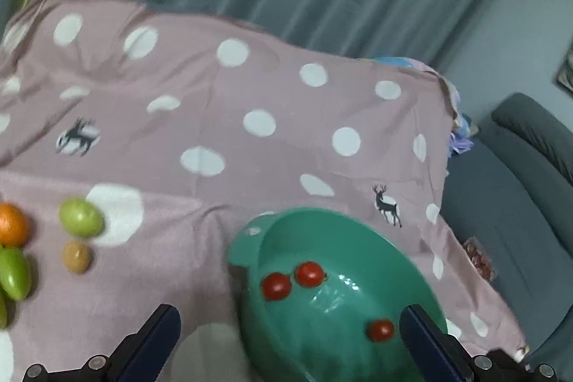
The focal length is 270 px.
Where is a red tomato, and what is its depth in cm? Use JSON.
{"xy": [275, 287], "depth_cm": 24.6}
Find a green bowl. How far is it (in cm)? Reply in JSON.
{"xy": [309, 345], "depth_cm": 23.5}
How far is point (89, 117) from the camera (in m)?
0.304
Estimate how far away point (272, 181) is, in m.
0.410
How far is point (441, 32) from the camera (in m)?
0.898
